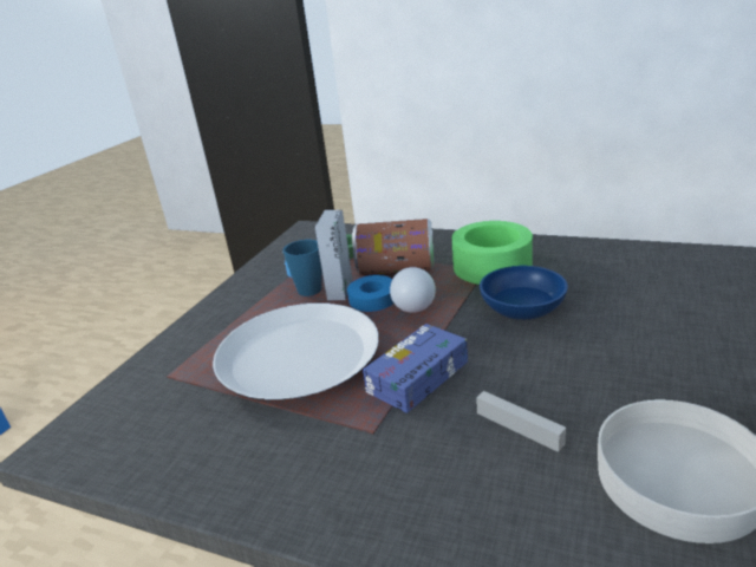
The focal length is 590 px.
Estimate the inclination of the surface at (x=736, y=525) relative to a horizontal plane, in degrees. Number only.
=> 87
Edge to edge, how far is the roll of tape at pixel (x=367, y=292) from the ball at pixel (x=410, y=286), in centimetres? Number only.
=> 0.6
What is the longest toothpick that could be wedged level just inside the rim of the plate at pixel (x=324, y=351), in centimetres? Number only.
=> 18.7
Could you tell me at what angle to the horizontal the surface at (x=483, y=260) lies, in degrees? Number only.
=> 90
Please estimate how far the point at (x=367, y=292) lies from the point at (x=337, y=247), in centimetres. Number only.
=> 8.3
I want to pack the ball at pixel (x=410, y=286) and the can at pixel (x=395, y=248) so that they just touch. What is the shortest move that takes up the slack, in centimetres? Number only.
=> 5.0
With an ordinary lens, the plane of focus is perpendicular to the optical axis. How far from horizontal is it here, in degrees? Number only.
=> 62
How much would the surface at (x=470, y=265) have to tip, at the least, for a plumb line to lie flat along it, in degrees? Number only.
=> 0
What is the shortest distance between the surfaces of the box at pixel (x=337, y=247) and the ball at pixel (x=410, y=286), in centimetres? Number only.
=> 7.2
